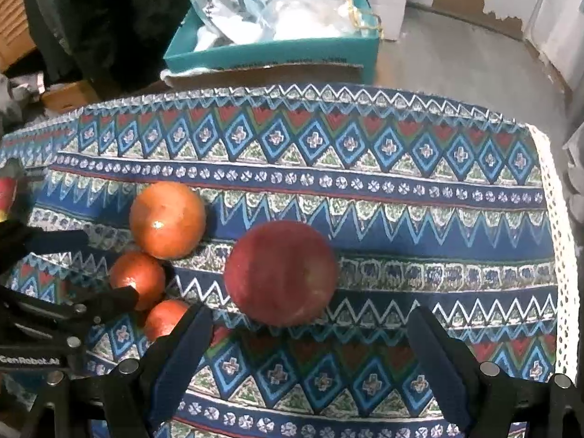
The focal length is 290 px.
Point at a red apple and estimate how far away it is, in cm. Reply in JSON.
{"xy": [281, 271], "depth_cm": 16.8}
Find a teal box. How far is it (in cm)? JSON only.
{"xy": [358, 50], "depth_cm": 37.0}
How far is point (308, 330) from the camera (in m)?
0.210
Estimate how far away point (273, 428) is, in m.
0.173
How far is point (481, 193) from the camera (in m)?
0.234
